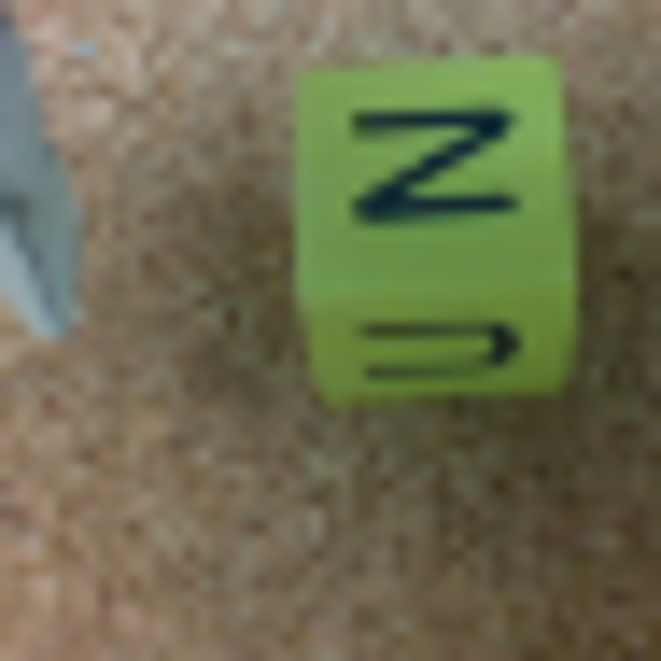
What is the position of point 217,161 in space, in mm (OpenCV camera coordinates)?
(-17, -26, 225)

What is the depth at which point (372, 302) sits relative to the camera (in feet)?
0.58

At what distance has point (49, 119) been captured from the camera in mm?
231

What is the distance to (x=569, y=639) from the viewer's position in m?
0.19

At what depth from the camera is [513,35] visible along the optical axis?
22.8 centimetres

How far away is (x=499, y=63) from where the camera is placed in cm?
18.5

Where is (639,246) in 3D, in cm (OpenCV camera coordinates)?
(4.5, -1.2, 21.1)

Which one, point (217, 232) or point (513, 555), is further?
point (217, 232)

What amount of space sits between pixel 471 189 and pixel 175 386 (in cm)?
5.6

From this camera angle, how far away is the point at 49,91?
23.3cm

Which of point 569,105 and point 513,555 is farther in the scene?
point 569,105

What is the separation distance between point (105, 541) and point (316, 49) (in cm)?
8.3

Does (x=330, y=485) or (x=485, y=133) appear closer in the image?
(x=485, y=133)

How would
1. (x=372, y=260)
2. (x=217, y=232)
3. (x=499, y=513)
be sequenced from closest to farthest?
(x=372, y=260), (x=499, y=513), (x=217, y=232)

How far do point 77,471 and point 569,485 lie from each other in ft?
0.22

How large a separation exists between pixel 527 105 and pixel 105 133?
76 millimetres

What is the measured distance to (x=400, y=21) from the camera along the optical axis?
9.12 inches

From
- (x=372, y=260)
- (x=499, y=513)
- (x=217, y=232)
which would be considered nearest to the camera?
(x=372, y=260)

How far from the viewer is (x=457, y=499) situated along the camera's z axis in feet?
0.65

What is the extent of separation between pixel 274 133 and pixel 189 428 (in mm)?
49

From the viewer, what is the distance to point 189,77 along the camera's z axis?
0.23 m

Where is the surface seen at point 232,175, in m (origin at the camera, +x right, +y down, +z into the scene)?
(-0.015, -0.023, 0.223)
